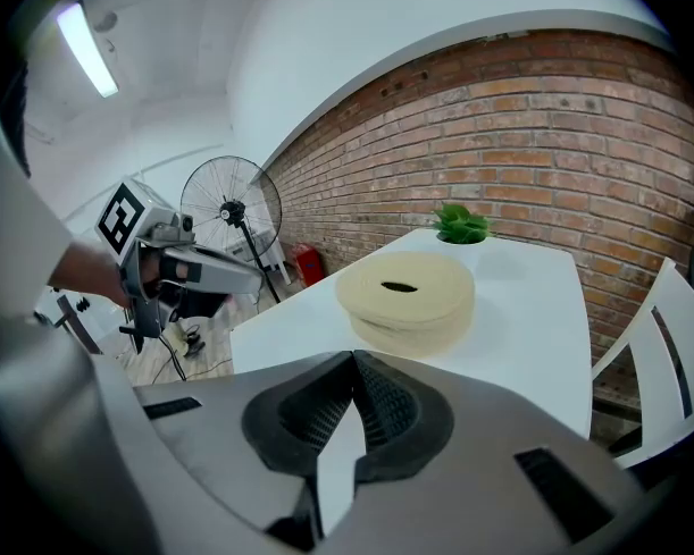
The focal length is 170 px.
Given 200 cm, is point (336, 205) nearer the camera than that?
1) No
2) Yes
Answer:
2
What is the depth value of point (323, 165)?
1) 104.4 cm
2) 202.4 cm
Answer:
1
Tell me the distance from the viewpoint to point (286, 205).
1) 85.2 cm
2) 18.5 cm
3) 182.6 cm
4) 39.7 cm
Answer:
3
how far away is point (276, 279) from the camera in this shot
1) 504.5 cm
2) 253.3 cm
Answer:
2
Give the depth of point (421, 238) relative to the camera.
1) 112.0 cm
2) 62.7 cm
Answer:
2
Straight-line distance, point (276, 279) to point (286, 205)?
1) 117.4 cm
2) 75.9 cm
3) 49.0 cm
4) 181.8 cm
Answer:
1
